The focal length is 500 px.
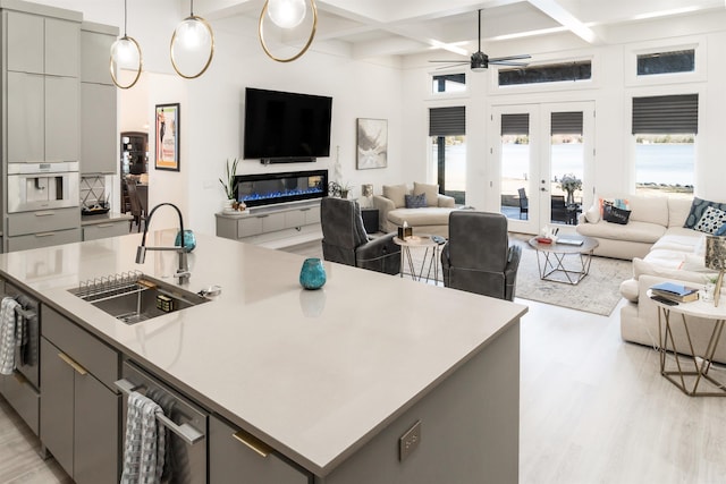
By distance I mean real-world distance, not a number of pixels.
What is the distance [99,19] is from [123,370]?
5163 millimetres

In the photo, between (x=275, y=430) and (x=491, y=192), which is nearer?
(x=275, y=430)

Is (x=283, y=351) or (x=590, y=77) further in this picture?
(x=590, y=77)

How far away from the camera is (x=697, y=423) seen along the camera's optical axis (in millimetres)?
2936

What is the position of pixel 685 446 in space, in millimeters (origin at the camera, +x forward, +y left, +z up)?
(2713, -1740, -1101)

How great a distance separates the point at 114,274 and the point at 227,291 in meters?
0.73

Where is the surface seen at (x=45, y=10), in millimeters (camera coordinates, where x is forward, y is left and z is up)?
(4422, 2786, 2034)

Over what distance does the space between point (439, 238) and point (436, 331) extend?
12.5 ft

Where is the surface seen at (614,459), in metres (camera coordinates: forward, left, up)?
(2.60, -1.30, -1.13)

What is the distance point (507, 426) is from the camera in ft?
6.73

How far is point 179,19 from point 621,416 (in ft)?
20.7

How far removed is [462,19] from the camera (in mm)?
7770

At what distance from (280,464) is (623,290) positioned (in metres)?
3.81

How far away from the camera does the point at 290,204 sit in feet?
26.7

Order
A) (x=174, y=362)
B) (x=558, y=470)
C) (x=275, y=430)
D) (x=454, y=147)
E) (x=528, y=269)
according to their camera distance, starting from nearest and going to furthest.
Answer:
(x=275, y=430), (x=174, y=362), (x=558, y=470), (x=528, y=269), (x=454, y=147)

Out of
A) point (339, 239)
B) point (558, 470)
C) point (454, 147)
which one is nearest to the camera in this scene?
point (558, 470)

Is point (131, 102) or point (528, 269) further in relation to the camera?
point (131, 102)

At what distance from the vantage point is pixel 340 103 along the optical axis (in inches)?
355

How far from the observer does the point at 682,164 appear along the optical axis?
25.0ft

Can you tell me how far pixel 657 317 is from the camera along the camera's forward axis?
391 cm

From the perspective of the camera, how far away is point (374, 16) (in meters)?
6.35

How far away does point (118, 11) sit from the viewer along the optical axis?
5652 mm

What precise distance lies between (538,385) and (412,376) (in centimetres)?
225
